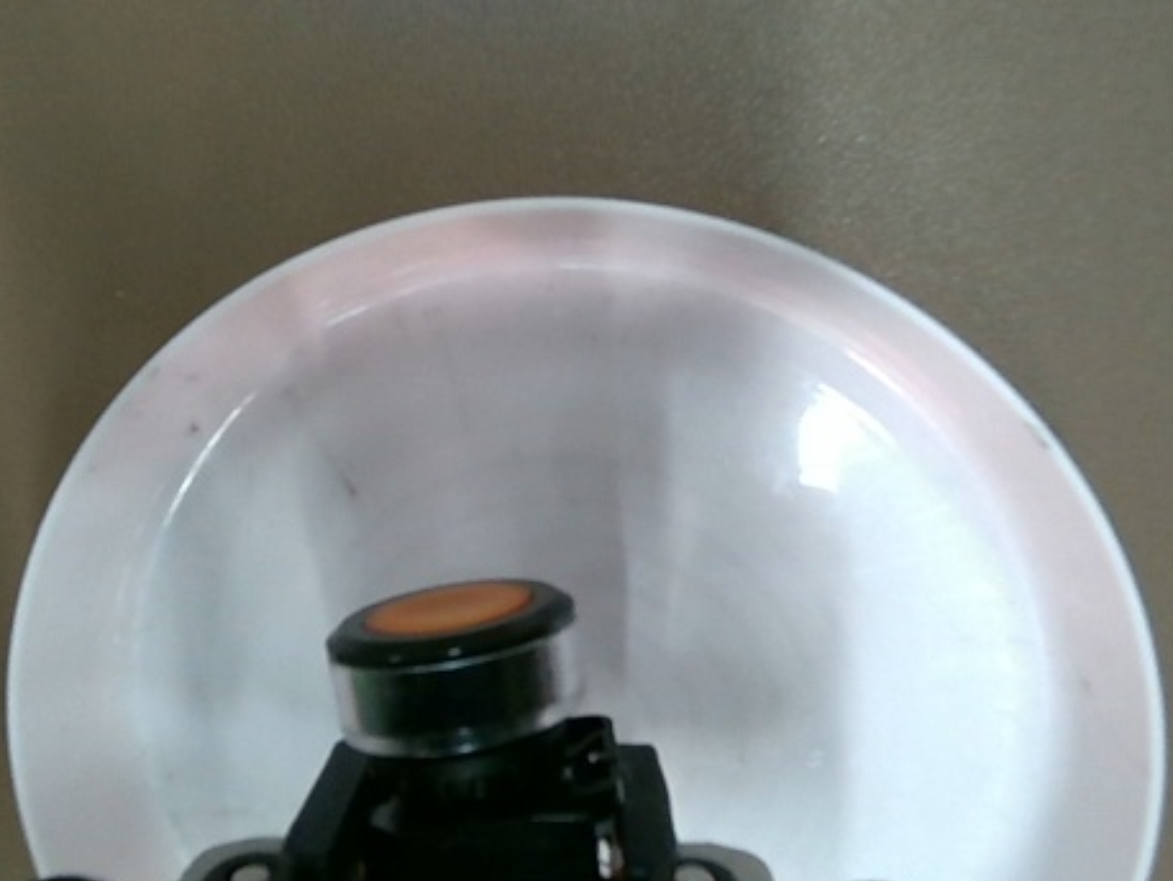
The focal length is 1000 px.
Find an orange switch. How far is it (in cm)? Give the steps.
Pixel: (457, 679)
Endpoints: (334, 687), (570, 653)
Apparent span = √((570 − 334)² + (687 − 653)²) = 238 px
True span ≈ 3.2 cm
Depth = focal length × true span / apparent span = 1000 × 3.2 / 238 = 13.4 cm
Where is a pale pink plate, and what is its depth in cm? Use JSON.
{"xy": [843, 518], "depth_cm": 15.6}
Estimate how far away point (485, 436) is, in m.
0.16
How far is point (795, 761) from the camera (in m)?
0.17
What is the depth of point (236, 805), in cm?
17.6
